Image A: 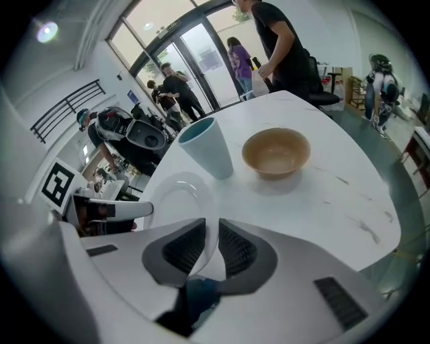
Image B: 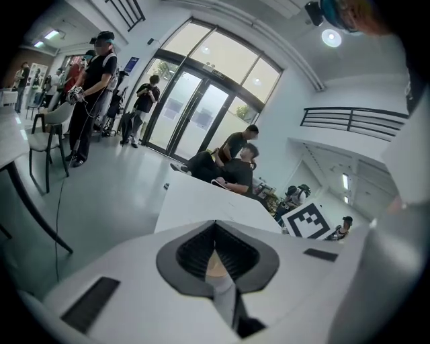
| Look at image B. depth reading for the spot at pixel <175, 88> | 215 centimeters |
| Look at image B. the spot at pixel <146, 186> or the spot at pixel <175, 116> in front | the spot at pixel <146, 186> |
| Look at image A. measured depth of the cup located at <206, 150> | 16 centimeters |
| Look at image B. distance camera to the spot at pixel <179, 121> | 244 centimeters |
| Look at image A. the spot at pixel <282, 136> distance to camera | 17 centimeters |
